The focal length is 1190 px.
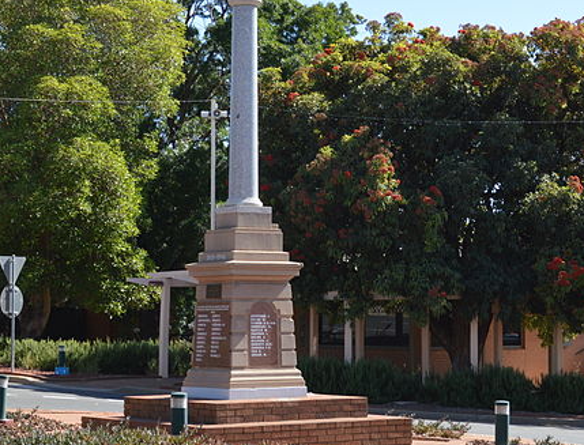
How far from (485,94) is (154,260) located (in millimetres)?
17437

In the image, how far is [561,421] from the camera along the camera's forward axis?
26405 millimetres

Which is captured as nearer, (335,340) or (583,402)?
(583,402)

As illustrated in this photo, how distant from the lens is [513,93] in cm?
2997

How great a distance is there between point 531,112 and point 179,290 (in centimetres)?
1870

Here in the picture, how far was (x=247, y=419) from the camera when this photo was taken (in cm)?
1529

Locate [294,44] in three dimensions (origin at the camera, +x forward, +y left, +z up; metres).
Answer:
(44.78, -0.10, 6.73)

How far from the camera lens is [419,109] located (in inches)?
1199

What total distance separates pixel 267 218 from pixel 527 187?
1385cm

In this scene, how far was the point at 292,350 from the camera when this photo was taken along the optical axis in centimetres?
1627

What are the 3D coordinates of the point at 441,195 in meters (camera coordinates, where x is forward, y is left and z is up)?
(28.61, -3.60, 0.65)

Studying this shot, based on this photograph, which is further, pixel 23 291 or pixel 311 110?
pixel 23 291

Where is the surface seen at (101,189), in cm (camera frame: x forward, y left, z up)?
(3727, 597, 102)

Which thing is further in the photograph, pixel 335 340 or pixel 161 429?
pixel 335 340

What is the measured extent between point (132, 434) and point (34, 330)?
2815 cm

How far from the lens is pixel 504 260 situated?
29239 millimetres

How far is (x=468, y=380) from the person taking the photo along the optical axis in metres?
28.6

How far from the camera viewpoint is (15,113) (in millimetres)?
38111

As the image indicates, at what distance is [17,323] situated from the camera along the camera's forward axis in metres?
44.4

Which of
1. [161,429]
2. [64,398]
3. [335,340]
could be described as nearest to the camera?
[161,429]

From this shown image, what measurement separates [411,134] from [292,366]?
50.6 feet

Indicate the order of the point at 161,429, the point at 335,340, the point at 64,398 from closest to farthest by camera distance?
the point at 161,429
the point at 64,398
the point at 335,340

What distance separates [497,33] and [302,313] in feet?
31.3
